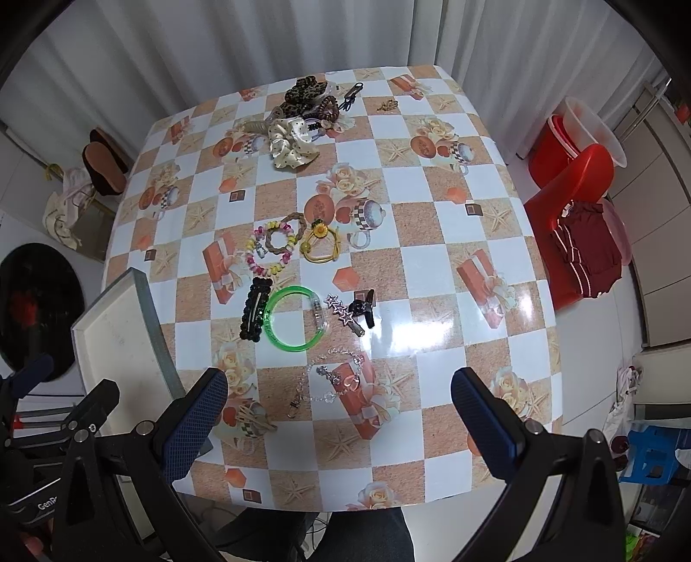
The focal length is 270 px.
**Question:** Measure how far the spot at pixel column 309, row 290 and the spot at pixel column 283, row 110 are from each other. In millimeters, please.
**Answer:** about 341 millimeters

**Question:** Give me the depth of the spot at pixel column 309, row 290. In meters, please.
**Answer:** about 0.320 meters

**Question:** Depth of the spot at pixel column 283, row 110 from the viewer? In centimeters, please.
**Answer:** about 39.0 centimeters

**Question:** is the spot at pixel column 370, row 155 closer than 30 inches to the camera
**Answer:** yes

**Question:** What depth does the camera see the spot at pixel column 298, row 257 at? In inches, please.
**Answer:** about 13.2 inches

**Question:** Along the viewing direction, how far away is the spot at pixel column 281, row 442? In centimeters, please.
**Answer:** about 28.2 centimeters

